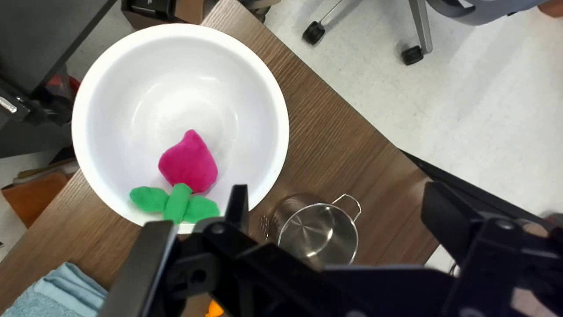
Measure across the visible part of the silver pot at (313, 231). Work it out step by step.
Physical size ≈ 11.2 cm
Edge pixels: (268, 230), (356, 230)
Size in the image = 356 − 268 = 88 px
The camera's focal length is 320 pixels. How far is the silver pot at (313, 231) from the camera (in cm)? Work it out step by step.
Distance = focal length × physical size ÷ size in the image = 320 × 11.2 ÷ 88 = 40.7 cm
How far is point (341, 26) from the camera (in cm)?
108.9
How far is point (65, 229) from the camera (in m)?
0.380
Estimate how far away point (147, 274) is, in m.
0.091
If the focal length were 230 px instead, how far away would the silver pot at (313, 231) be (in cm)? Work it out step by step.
Distance = focal length × physical size ÷ size in the image = 230 × 11.2 ÷ 88 = 29.3 cm
